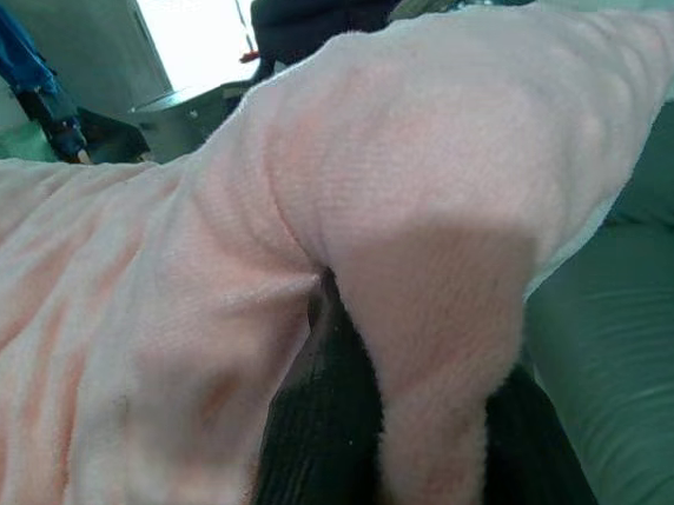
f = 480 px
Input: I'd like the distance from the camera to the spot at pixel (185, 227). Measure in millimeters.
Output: 104 mm
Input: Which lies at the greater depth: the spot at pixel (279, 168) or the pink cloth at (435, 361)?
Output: the spot at pixel (279, 168)
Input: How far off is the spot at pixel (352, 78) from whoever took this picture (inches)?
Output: 3 in
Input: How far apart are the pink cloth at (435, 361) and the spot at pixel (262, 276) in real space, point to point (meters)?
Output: 0.05 m
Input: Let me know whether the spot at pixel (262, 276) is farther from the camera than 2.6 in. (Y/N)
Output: Y
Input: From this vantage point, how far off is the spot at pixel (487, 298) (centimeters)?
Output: 6 cm
